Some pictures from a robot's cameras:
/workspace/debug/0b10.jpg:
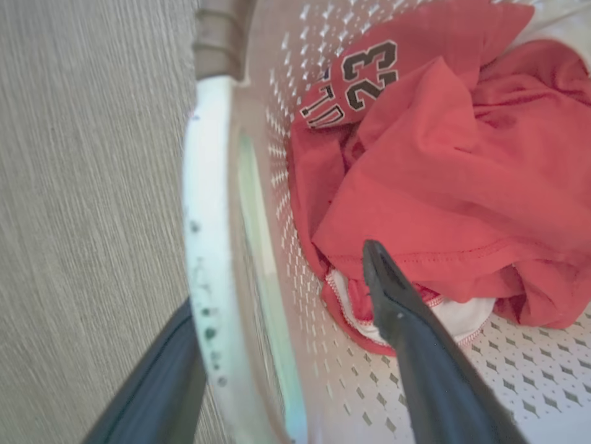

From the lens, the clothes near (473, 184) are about 14.1 cm away.
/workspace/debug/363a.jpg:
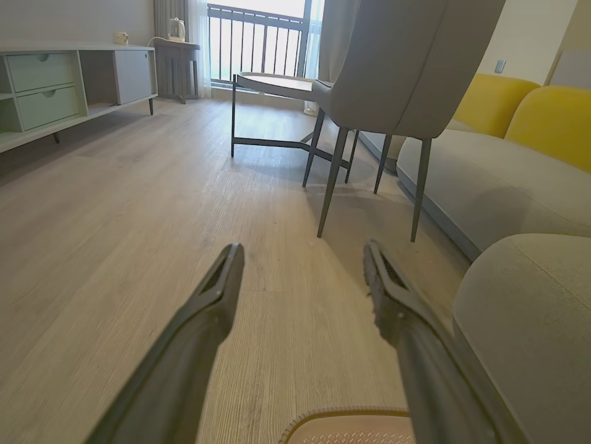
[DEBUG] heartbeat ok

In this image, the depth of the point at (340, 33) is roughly 311.3 cm.
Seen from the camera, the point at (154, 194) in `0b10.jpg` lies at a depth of 22.2 cm.
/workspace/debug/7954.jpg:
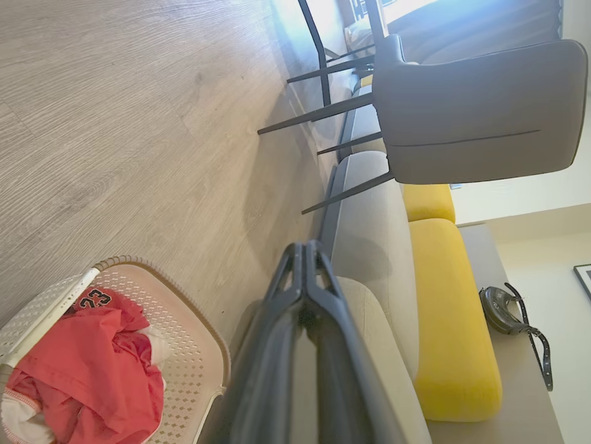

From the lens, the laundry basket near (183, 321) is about 49.8 cm away.
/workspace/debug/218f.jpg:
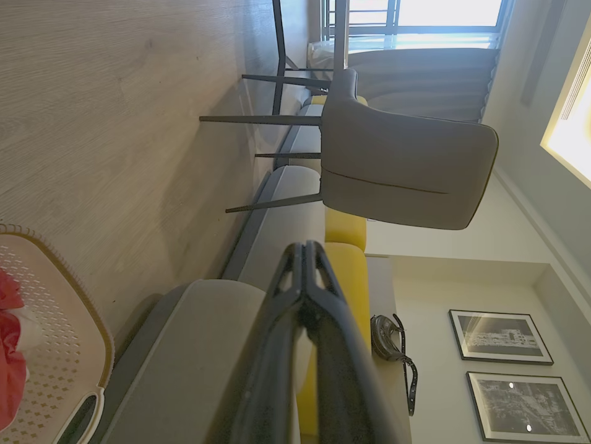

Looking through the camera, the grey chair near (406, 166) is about 94.3 cm away.
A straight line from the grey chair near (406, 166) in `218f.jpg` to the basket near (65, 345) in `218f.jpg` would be 92.7 cm long.
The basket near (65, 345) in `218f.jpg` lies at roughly 46.8 cm from the camera.
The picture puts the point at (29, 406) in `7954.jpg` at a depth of 34.6 cm.
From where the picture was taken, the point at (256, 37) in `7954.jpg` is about 118.3 cm away.
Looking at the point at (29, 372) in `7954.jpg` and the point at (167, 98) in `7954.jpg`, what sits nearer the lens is the point at (29, 372) in `7954.jpg`.
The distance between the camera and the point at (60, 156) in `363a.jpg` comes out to 159.9 cm.
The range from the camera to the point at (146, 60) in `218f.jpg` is 74.8 cm.
